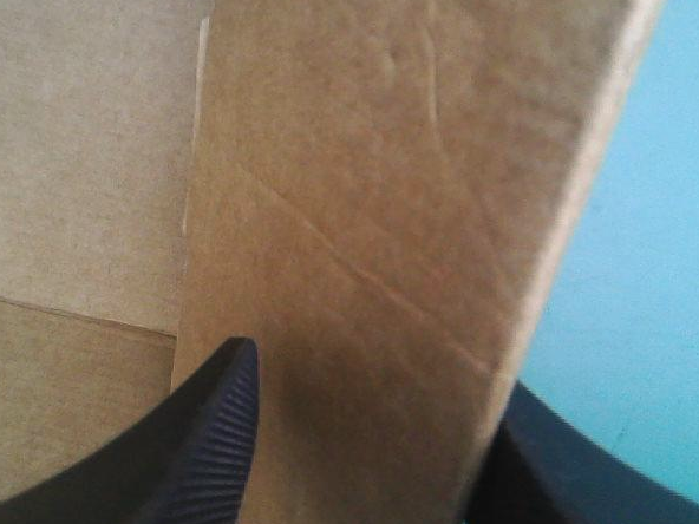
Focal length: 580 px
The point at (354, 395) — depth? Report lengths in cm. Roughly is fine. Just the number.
11
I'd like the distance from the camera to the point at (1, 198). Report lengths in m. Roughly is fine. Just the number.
0.21
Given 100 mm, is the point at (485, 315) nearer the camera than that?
Yep.
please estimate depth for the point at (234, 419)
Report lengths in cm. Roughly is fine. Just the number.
10
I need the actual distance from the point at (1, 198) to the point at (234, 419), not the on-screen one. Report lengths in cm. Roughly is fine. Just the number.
15
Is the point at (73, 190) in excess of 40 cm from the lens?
Nope.
